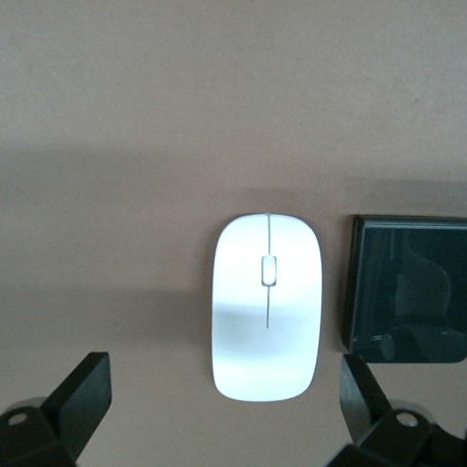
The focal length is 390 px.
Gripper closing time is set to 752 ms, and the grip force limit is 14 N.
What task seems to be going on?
Picking up a tabletop object
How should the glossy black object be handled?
Gently, by its edges
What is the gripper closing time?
The gripper closing time is 752 ms.
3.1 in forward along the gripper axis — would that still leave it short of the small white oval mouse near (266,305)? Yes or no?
No.
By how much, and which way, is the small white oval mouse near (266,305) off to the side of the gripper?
Right 0.7 in.
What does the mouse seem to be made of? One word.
Plastic
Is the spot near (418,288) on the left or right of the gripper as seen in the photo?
Right.
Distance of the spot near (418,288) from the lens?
8.3 in.
